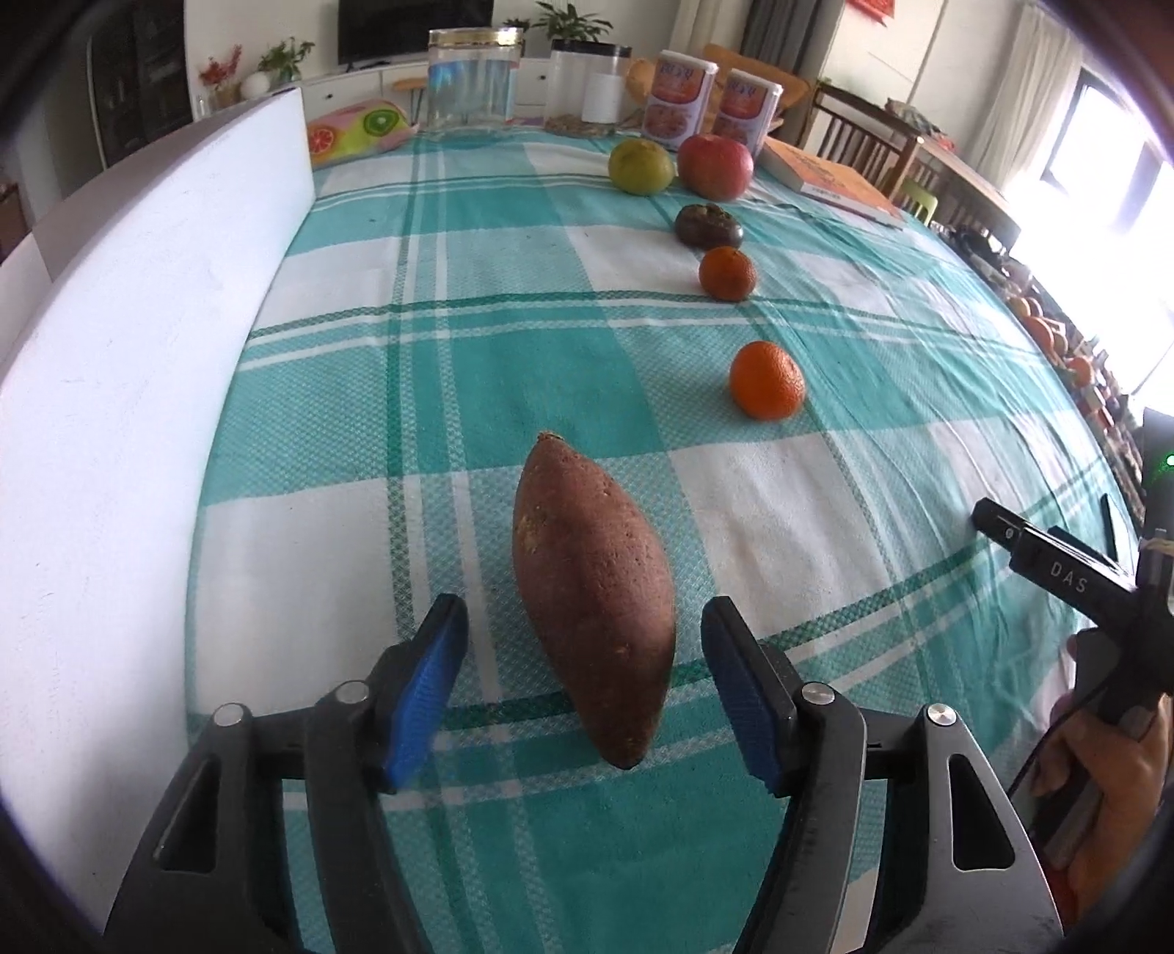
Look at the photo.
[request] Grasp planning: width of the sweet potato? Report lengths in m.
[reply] 0.037 metres
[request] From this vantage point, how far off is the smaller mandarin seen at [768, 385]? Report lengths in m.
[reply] 0.167 metres
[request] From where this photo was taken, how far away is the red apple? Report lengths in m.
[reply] 0.285 metres
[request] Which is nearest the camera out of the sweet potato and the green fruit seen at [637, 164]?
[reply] The sweet potato
